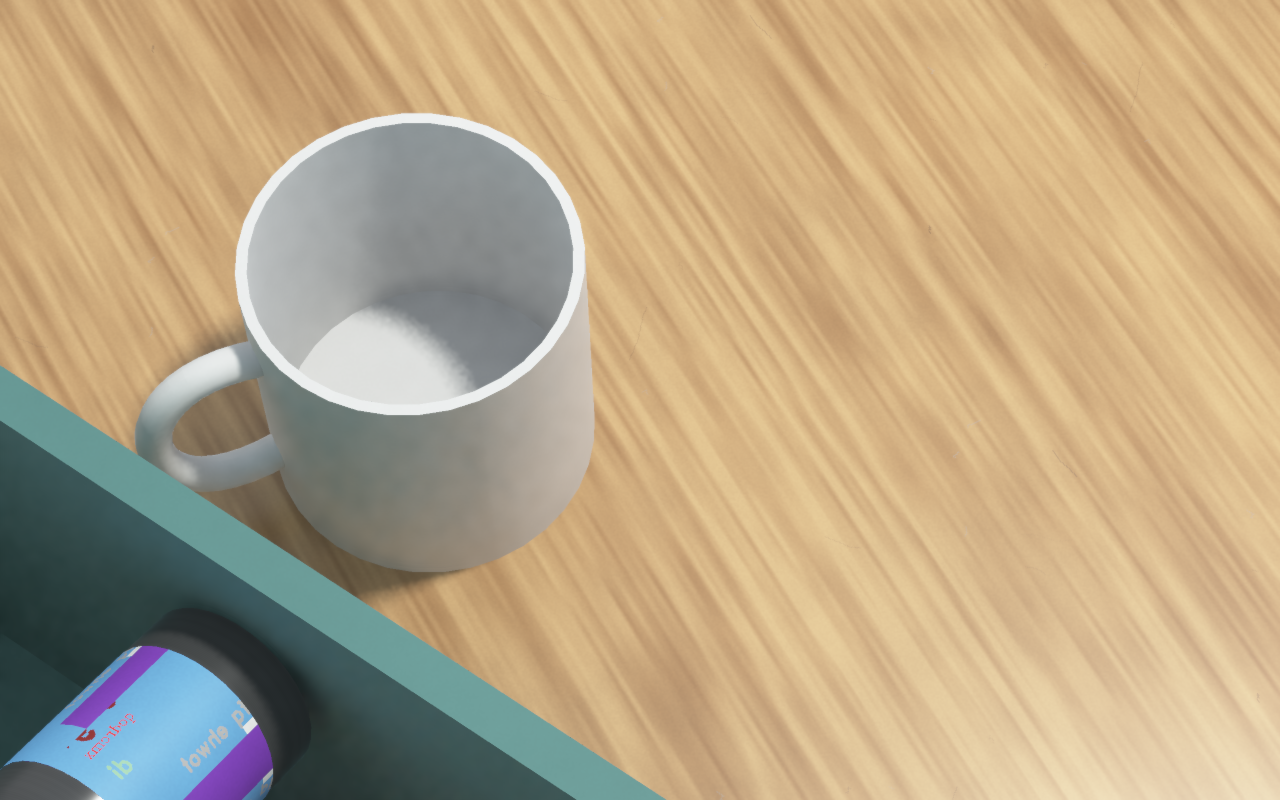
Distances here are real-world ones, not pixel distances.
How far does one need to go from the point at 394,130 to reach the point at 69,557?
0.153m

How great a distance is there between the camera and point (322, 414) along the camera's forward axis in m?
0.881

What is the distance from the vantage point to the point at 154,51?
1035mm

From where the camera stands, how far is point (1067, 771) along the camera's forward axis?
920mm

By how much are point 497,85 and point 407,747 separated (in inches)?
11.73

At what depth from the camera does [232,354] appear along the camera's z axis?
0.891m

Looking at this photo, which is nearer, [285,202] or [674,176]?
[285,202]

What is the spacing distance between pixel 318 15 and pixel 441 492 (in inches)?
7.79

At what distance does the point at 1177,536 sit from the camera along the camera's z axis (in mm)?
953

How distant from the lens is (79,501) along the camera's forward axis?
794 mm

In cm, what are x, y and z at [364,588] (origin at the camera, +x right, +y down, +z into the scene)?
(-7.6, 5.2, 94.9)

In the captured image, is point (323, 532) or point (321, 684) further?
point (323, 532)

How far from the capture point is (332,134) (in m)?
0.909

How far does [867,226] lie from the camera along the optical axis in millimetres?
1002

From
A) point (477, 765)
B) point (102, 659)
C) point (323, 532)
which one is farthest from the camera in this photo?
point (323, 532)

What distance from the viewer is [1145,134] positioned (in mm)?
1015

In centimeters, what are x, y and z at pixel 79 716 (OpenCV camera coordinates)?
(-12.5, 7.1, 76.6)

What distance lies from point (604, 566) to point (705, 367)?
0.226 feet

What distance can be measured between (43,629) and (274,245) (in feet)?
0.391

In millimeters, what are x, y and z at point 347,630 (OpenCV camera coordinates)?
(-65, 51, 757)

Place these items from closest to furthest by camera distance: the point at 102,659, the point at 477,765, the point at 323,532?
the point at 477,765
the point at 102,659
the point at 323,532

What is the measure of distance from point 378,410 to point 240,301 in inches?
1.93
